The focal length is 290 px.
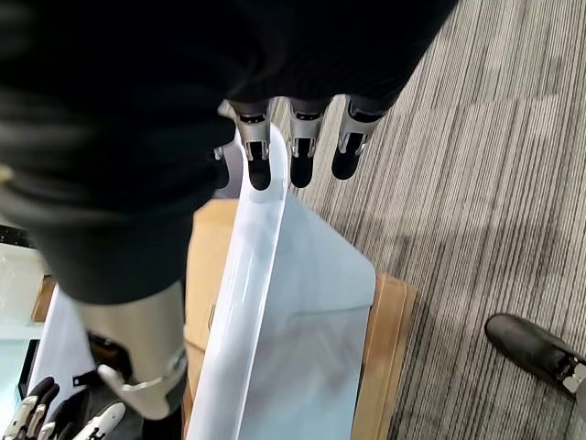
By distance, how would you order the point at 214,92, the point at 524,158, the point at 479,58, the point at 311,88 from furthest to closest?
the point at 479,58
the point at 524,158
the point at 311,88
the point at 214,92

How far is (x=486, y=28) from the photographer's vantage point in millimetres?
619

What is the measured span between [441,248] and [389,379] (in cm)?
25.9

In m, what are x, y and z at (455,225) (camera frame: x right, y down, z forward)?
(0.336, -0.018, 0.551)

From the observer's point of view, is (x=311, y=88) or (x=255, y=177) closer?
(x=311, y=88)

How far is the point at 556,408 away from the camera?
413 millimetres

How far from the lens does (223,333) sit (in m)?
0.156

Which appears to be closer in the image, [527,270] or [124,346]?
[124,346]

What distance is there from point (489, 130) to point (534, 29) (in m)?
0.228

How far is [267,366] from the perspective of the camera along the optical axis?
21.3 centimetres

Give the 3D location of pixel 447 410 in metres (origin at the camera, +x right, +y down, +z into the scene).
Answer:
(0.284, 0.297, 0.488)

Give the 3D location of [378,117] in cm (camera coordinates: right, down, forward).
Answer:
(4.2, -4.9, 12.3)

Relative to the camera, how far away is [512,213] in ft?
1.663

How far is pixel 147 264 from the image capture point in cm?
6.1

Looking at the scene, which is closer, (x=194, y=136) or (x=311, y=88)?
(x=194, y=136)

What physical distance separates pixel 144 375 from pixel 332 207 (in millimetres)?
690

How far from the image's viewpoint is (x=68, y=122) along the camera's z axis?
0.043 meters

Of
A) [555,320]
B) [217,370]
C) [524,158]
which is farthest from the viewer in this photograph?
[524,158]

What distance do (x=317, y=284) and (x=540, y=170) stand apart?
0.510 metres

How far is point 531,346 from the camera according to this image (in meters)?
0.413

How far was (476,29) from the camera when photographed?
63.3 cm

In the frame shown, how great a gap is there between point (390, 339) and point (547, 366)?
20.3 cm

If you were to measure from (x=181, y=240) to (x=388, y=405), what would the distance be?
0.565 m
